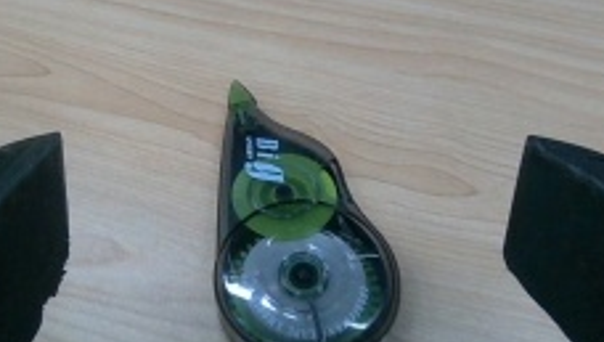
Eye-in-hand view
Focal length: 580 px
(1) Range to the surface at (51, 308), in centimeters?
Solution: 15.9
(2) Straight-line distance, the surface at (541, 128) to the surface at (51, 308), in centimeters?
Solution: 17.1
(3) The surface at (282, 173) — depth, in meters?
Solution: 0.174
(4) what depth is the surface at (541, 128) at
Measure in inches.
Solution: 8.3
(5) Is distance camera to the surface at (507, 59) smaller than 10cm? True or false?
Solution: False.
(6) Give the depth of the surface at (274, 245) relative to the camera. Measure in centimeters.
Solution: 16.0
